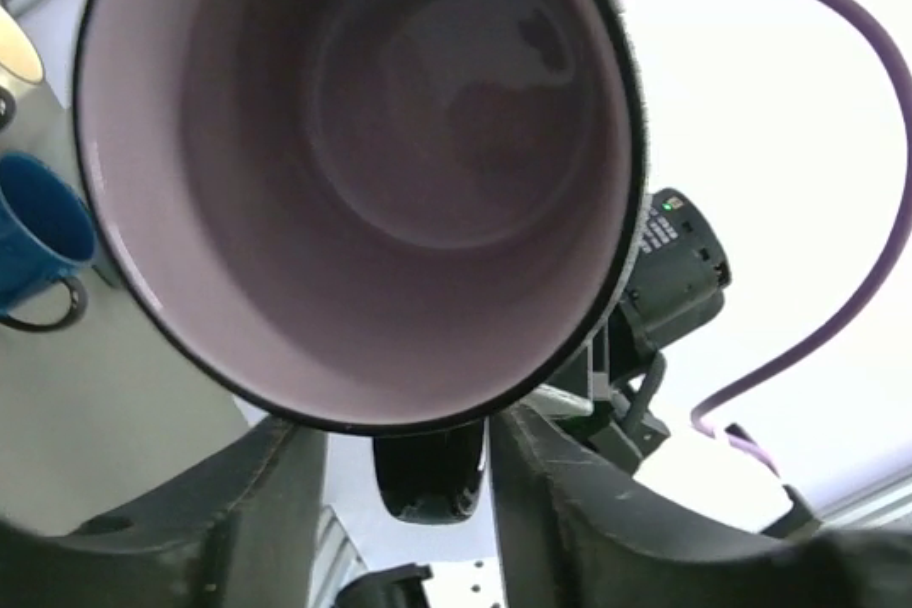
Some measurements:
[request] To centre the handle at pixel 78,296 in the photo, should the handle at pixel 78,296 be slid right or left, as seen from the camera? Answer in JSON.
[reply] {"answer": "right"}
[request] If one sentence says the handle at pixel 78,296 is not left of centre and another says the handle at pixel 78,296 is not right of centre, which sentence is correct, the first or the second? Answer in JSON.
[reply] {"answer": "the second"}
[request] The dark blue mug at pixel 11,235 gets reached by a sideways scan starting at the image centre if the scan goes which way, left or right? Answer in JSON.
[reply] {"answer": "left"}
